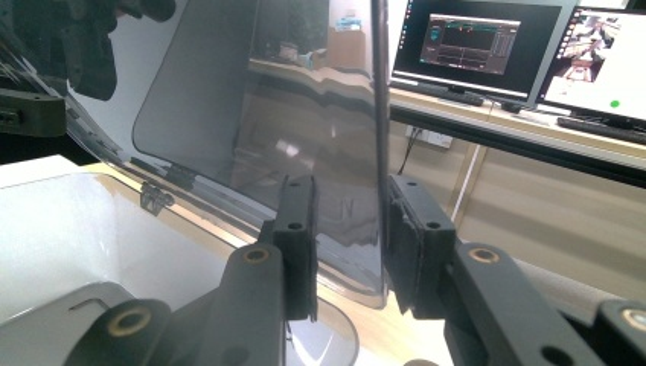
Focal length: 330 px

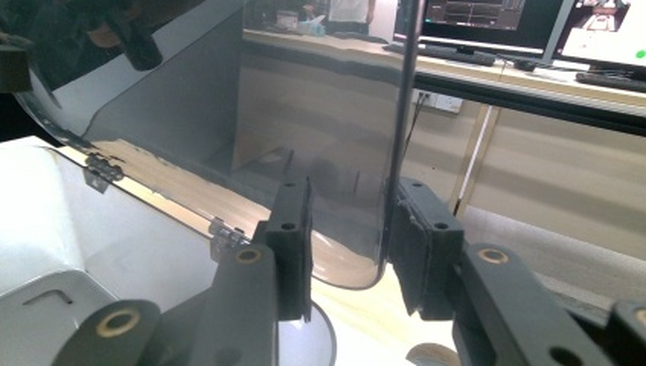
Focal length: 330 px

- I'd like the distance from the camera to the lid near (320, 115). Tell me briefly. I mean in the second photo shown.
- Close to 9.4 centimeters.
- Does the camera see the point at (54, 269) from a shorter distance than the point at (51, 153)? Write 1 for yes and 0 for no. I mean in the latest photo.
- 0
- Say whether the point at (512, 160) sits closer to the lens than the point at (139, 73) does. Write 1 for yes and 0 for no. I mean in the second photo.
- 0
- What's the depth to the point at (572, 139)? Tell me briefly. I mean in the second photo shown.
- Depth: 103.4 centimeters.
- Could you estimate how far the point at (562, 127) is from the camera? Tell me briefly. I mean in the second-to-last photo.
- About 114.8 centimeters from the camera.
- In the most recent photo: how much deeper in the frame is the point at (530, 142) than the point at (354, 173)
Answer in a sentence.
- That's about 100.3 centimeters.
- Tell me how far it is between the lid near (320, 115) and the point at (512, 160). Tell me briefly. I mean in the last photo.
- 124.5 centimeters
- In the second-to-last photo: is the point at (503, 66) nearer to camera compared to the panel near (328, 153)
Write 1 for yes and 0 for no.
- 0
